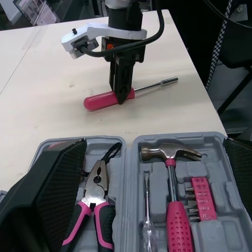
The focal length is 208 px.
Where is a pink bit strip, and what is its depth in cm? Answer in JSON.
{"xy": [203, 196], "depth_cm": 21.1}
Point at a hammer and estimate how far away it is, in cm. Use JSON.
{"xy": [169, 158], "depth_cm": 24.7}
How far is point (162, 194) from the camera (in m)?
0.217
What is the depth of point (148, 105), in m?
0.333
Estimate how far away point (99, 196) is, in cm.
22.2
